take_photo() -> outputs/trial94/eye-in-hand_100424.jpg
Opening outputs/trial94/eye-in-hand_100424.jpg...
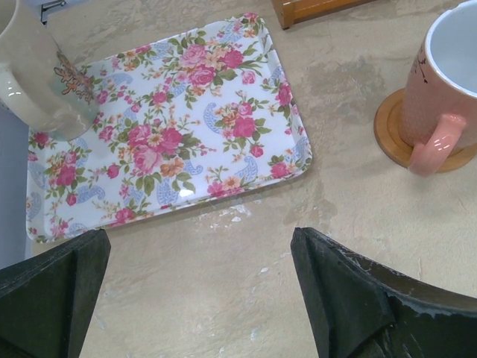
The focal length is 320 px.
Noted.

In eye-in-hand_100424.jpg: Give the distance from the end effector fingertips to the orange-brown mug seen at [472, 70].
About 0.254m straight-line.

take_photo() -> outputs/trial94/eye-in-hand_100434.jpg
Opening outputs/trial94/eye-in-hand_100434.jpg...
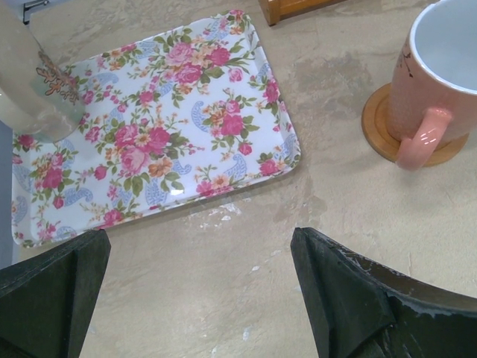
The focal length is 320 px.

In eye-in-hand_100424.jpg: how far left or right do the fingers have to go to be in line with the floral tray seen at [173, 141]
0.039m left, roughly.

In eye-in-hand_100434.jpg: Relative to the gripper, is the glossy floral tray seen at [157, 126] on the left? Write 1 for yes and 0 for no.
1

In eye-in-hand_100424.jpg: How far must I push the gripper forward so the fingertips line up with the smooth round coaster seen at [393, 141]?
Roughly 0.142m.

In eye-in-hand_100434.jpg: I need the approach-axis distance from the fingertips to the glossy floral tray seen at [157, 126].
I'd say 0.194m.

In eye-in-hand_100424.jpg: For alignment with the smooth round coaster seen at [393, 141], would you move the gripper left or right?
Pretty sure it's right.

